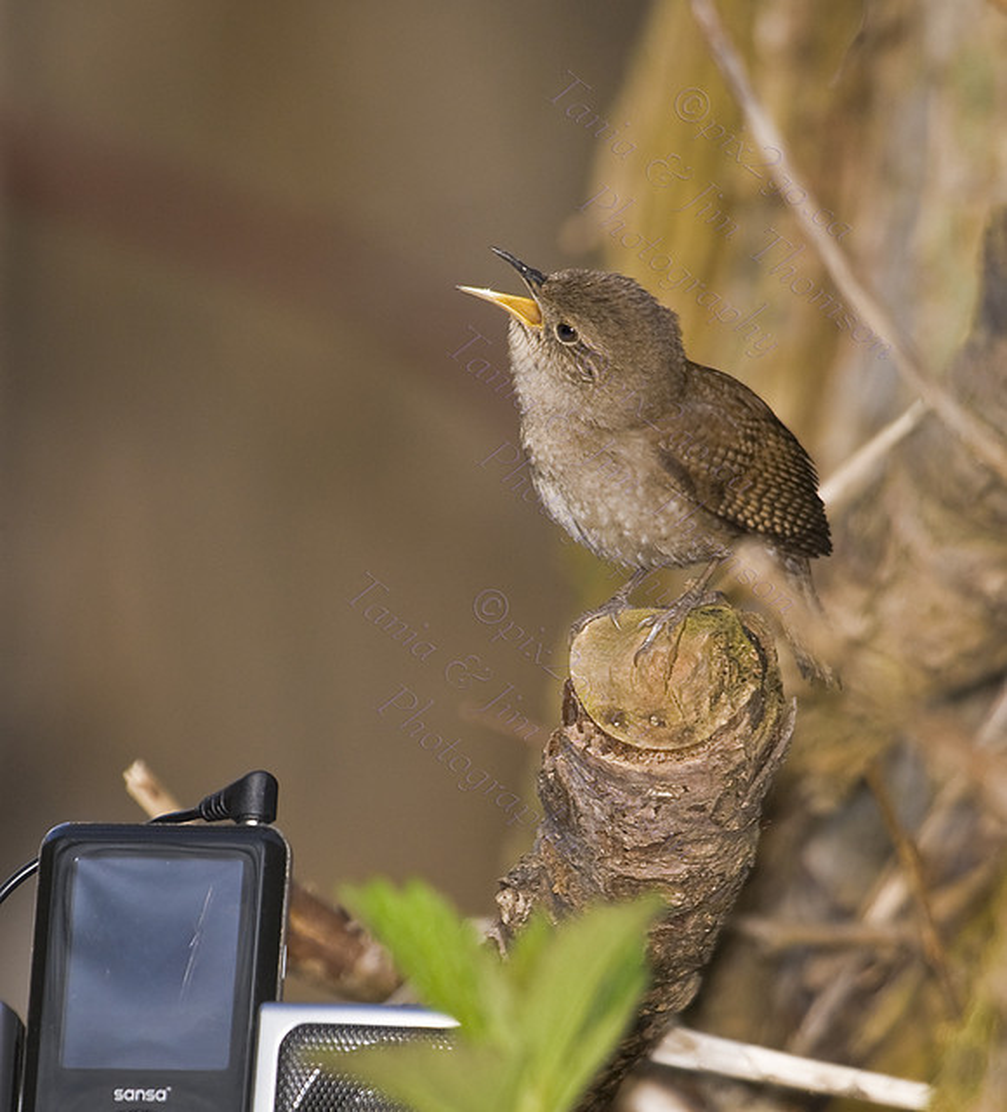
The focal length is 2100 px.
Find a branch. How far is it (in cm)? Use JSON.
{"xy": [657, 793], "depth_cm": 39.4}
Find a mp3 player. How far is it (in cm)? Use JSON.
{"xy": [151, 966], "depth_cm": 37.0}
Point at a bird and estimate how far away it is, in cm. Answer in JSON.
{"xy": [653, 442], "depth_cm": 49.2}
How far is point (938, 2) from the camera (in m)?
0.64
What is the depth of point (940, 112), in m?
0.63
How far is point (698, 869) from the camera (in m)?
0.40
